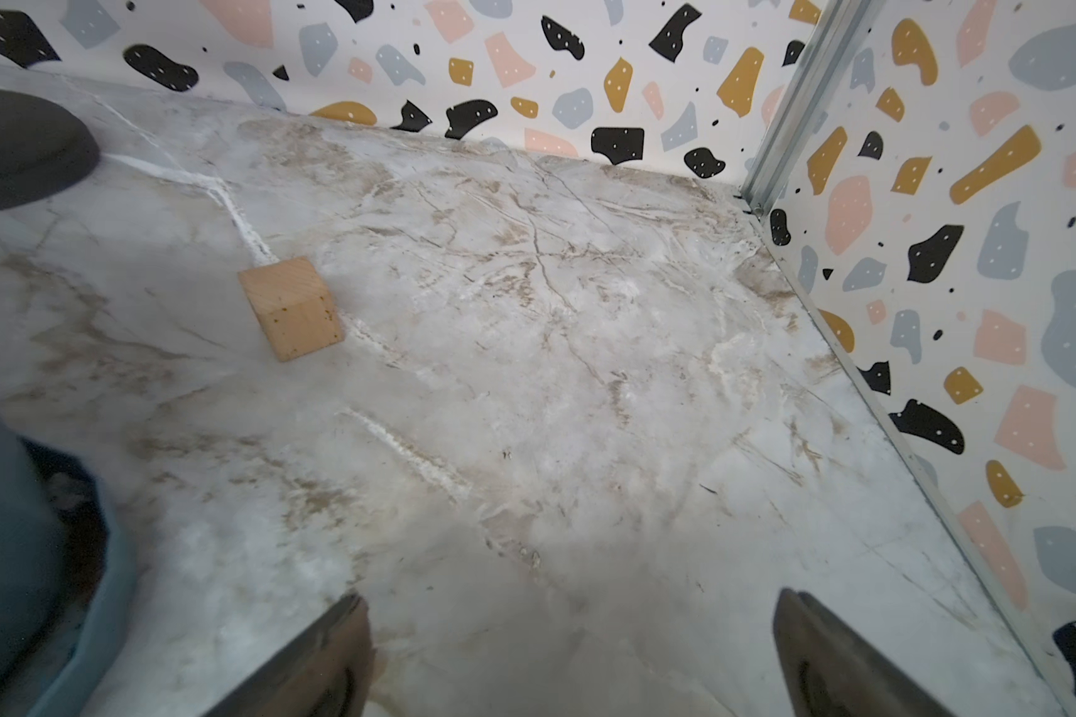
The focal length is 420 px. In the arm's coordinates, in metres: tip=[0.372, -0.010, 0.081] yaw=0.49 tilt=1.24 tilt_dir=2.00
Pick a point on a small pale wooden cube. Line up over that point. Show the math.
Small pale wooden cube: at (289, 294)
Where the gripper would land: (544, 680)
Offset right in the image ≈ -0.126 m
Offset up in the image ≈ 0.123 m
Image right, in the arm's axes = (cos(yaw), sin(yaw)) = (cos(0.49), sin(0.49)) = (0.882, 0.471)
Image up, in the arm's axes = (-sin(yaw), cos(yaw)) = (-0.471, 0.882)
Move = offset right * image right + offset up * image up = -0.126 * (0.882, 0.471) + 0.123 * (-0.471, 0.882) = (-0.169, 0.049) m
Goal = tip + move = (0.372, -0.010) + (-0.169, 0.049) = (0.203, 0.039) m
Distance to move = sqrt((-0.169)^2 + 0.049^2) = 0.176 m
Already lined up (within 0.02 m)? 0.176 >= 0.02, so no
